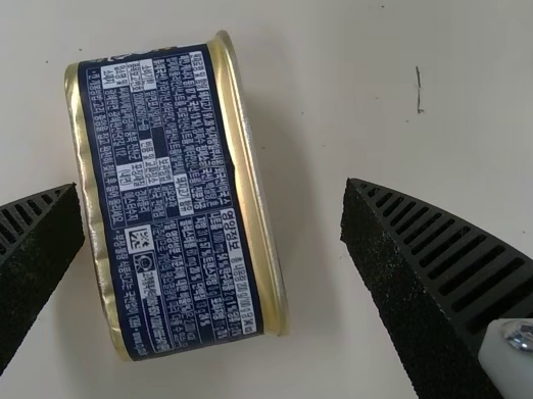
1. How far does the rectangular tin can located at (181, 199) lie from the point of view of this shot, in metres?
approx. 0.113 m
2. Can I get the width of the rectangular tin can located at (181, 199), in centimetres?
approx. 5.0 cm
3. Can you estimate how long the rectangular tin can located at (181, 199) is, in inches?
approx. 3.5 in
